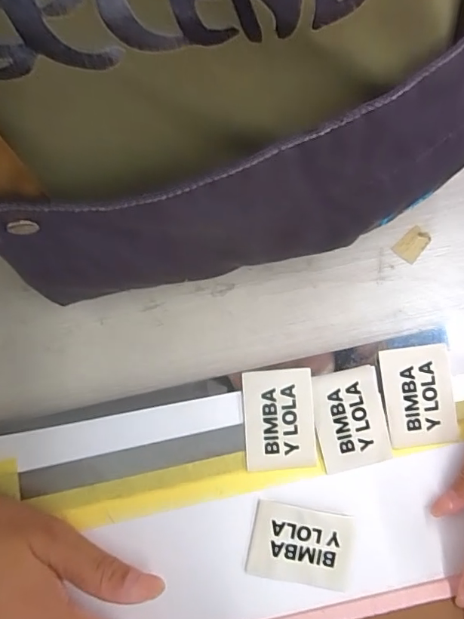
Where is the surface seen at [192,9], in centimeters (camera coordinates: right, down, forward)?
(-1.1, -10.3, 18.2)

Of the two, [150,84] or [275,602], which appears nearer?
[150,84]

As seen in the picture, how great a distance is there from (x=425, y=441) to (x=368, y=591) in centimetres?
9.1

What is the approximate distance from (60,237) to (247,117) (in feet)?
0.321

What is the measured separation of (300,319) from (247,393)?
0.212 ft

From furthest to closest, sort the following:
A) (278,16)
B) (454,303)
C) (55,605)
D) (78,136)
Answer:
1. (454,303)
2. (55,605)
3. (78,136)
4. (278,16)

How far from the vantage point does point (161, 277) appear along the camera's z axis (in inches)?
10.62

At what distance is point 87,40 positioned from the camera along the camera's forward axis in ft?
0.603

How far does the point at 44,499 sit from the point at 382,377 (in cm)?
20.9

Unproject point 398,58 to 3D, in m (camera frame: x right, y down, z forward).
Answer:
(0.069, -0.099, 0.192)

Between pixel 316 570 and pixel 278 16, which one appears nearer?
pixel 278 16

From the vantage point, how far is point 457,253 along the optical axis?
303mm

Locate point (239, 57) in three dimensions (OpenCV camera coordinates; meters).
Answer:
(0.005, -0.094, 0.194)

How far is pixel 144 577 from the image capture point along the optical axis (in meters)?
0.231

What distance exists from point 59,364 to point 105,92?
0.588 feet

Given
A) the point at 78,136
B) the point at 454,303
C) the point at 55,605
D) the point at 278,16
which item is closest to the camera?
the point at 278,16

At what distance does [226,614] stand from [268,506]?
6.3 centimetres

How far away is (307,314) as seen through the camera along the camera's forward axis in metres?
0.305

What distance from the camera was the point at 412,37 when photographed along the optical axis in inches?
7.40

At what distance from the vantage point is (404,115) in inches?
7.71

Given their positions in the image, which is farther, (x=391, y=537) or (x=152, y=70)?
(x=391, y=537)

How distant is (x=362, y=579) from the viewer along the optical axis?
0.235 meters

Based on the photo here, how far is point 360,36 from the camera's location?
184 mm
